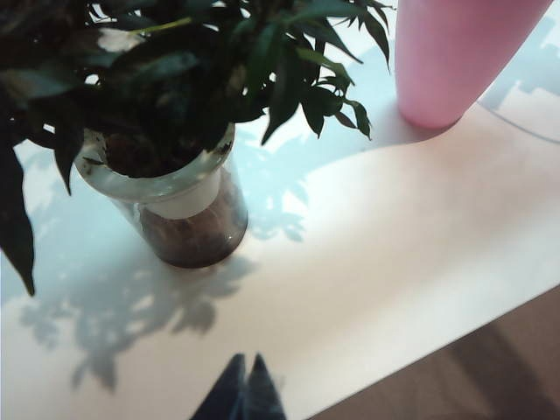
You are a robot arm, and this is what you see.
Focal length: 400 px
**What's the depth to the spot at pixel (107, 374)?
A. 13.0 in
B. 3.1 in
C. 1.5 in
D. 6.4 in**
A.

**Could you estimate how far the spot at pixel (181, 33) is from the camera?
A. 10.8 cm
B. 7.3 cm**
A.

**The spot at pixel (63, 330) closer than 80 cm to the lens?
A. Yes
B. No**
A.

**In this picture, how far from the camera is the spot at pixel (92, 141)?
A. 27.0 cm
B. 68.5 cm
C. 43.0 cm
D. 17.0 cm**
A.

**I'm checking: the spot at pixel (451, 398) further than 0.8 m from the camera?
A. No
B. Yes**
A.

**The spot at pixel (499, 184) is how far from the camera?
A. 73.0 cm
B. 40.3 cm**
B.

